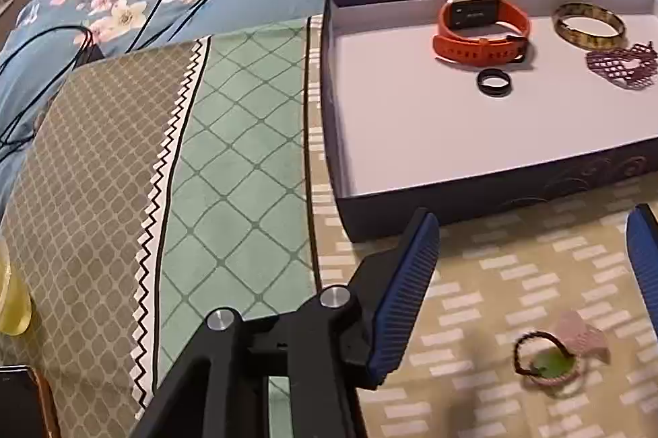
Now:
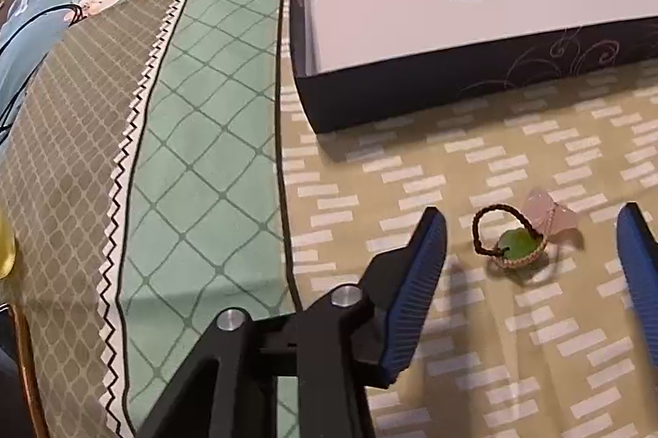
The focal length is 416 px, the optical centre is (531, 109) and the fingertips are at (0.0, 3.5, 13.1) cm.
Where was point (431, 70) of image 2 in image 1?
[469, 192]
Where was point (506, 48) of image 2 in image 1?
[542, 170]
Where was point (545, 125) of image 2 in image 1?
[574, 241]
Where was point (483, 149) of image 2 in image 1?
[517, 266]
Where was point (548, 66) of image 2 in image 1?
[579, 183]
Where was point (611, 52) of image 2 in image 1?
[638, 166]
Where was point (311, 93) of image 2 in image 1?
[350, 210]
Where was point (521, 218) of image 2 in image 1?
[554, 340]
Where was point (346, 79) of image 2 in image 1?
[386, 200]
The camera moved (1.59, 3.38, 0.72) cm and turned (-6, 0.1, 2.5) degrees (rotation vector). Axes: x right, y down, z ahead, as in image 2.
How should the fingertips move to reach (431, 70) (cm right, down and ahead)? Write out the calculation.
Same point in image 1: (469, 192)
Lens distortion: small
Without the rotation = (469, 192) rotated by (6, -0.1, -2.5) degrees = (472, 150)
Parallax in y = 150 - 70 = 80 px
Pixels from centre = 150 - 109 = 41 px
Depth = (focal length * move down - pixels from centre * move ahead) / parallax = (416 * 3.38 - 41 * 0.72) / 80 = (1406.08 - 29.52) / 80 = 1376.56 / 80 = 17.2 cm
Right of the camera = (x - centre x) * depth / focal length = (431 - 531) * 17.2 / 416 = -4.1 cm
Down from the camera = (y - centre y) * depth / focal length = (70 - 109) * 17.2 / 416 = -1.6 cm
From the fingertips = (right, down, depth) - fingertips = (-4.1, -1.6, 17.2) - (0.0, 3.5, 13.1) = (-4.1, -5.1, 4.1) cm
Is that point where the fingertips would close? no
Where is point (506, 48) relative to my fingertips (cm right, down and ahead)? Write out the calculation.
Same point in image 1: (542, 170)
Lens distortion: small
Without the rotation = (542, 170) rotated by (6, -0.1, -2.5) degrees = (543, 126)
Parallax in y = 126 - 48 = 78 px
Pixels from centre = 126 - 109 = 17 px
Depth = (focal length * move down - pixels from centre * move ahead) / parallax = (416 * 3.38 - 17 * 0.72) / 78 = (1406.08 - 12.24) / 78 = 1393.84 / 78 = 17.9 cm
Right of the camera = (x - centre x) * depth / focal length = (506 - 531) * 17.9 / 416 = -1.1 cm
Down from the camera = (y - centre y) * depth / focal length = (48 - 109) * 17.9 / 416 = -2.6 cm
From the fingertips = (right, down, depth) - fingertips = (-1.1, -2.6, 17.9) - (0.0, 3.5, 13.1) = (-1.1, -6.1, 4.8) cm
Is that point where the fingertips would close? no
